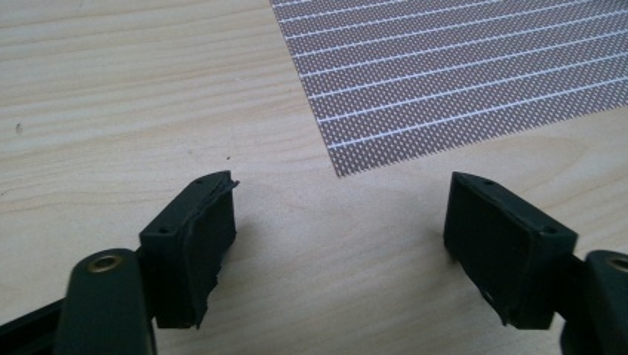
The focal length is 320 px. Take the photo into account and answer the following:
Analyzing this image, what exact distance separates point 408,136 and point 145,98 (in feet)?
0.353

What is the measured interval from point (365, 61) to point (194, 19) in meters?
0.086

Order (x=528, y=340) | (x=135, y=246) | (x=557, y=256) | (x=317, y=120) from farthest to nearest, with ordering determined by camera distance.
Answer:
1. (x=317, y=120)
2. (x=135, y=246)
3. (x=528, y=340)
4. (x=557, y=256)

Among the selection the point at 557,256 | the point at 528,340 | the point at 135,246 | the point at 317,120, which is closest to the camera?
the point at 557,256

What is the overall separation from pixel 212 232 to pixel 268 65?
9.2 cm

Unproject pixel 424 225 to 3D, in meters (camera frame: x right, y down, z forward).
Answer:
(0.037, 0.016, 0.107)

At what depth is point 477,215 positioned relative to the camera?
7.7cm

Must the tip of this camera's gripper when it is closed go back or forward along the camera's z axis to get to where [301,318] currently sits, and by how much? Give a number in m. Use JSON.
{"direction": "back", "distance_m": 0.020}

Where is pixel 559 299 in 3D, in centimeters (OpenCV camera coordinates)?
(4.9, 2.4, 6.3)

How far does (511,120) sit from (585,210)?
0.041 meters

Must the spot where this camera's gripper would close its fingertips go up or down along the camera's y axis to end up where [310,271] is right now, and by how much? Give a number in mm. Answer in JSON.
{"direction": "down", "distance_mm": 22}

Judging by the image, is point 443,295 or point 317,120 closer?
point 443,295

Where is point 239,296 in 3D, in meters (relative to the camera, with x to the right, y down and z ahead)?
(-0.022, 0.036, 0.096)

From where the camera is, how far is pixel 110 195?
11.2 cm

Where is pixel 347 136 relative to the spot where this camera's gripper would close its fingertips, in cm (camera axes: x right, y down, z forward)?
(0.3, -2.3, 1.0)

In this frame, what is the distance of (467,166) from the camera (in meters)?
0.117

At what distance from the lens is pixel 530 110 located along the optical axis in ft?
0.425

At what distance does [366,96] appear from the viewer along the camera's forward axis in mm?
133

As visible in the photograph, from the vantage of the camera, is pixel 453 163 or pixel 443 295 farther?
pixel 453 163

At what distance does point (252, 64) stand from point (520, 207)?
0.384ft

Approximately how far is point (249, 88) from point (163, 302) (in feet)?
0.310

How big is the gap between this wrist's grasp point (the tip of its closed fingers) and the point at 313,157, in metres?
0.019

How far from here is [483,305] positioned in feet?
0.311

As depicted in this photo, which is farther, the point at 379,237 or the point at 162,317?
the point at 379,237

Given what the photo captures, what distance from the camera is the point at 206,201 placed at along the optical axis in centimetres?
7.4

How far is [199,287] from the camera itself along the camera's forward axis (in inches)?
2.69

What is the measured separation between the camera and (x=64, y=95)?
0.438ft
